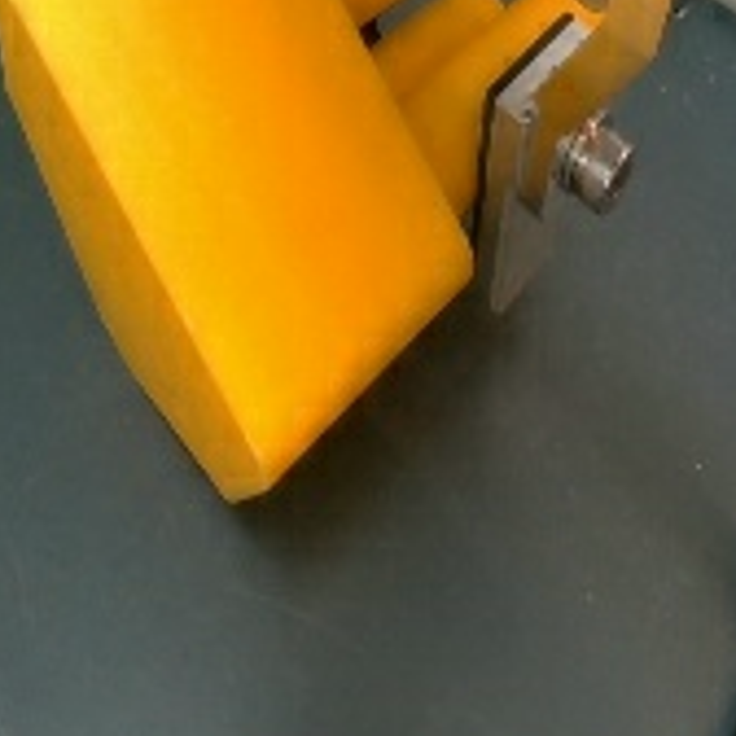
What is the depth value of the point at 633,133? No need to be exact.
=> 7 in
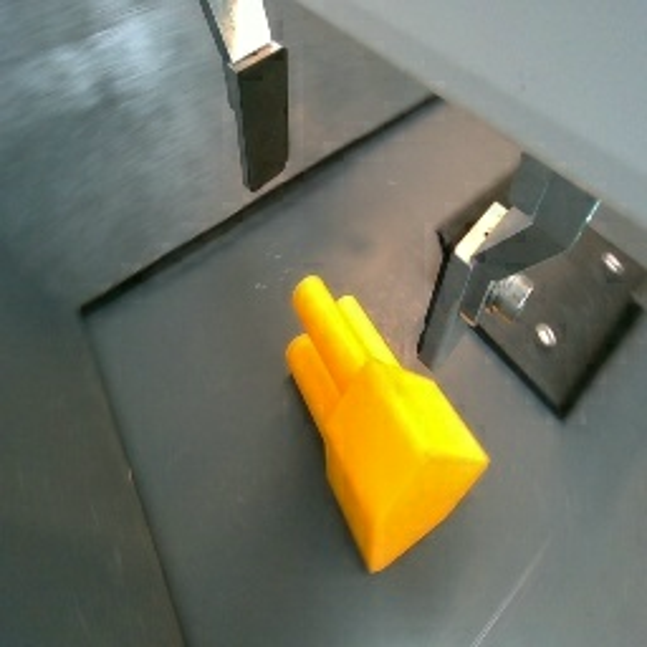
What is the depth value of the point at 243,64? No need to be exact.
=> 5 in
